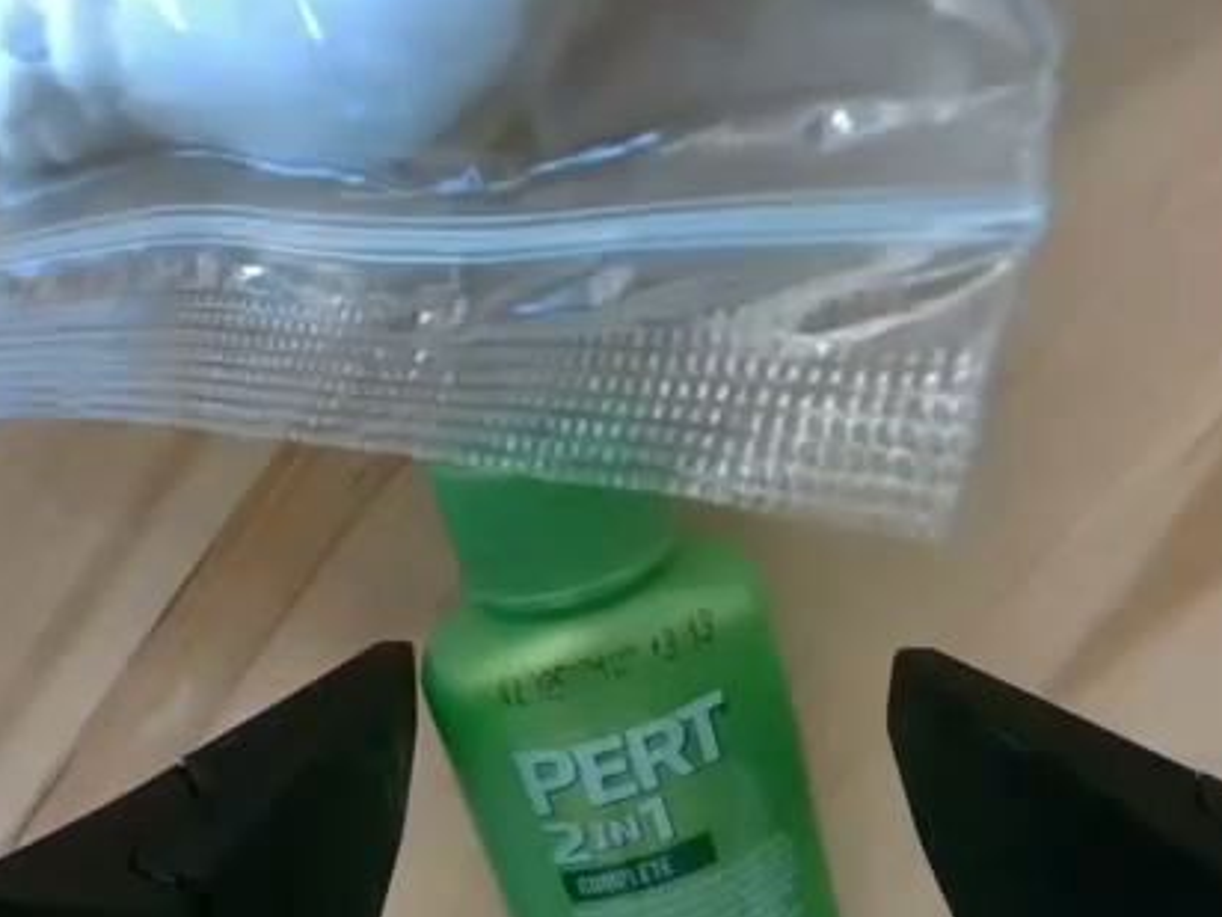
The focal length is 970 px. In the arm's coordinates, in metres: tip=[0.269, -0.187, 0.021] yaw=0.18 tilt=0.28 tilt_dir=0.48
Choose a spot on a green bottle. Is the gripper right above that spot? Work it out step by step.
Green bottle: pixel (612, 779)
Spot straight below the gripper: (650, 702)
Error right in the image: about -0.009 m
Error up in the image: about 0.000 m
Image right, in the arm's axes = (cos(yaw), sin(yaw)) = (cos(0.18), sin(0.18)) = (0.984, 0.179)
Image up, in the arm's axes = (-sin(yaw), cos(yaw)) = (-0.179, 0.984)
Move = error right * image right + error up * image up = -0.009 * (0.984, 0.179) + 0.000 * (-0.179, 0.984) = (-0.009, -0.002) m
Goal = tip + move = (0.269, -0.187) + (-0.009, -0.002) = (0.260, -0.189) m
Distance to move = sqrt((-0.009)^2 + (-0.002)^2) = 0.009 m
Lined up (within 0.02 m)? 0.009 < 0.02, so yes
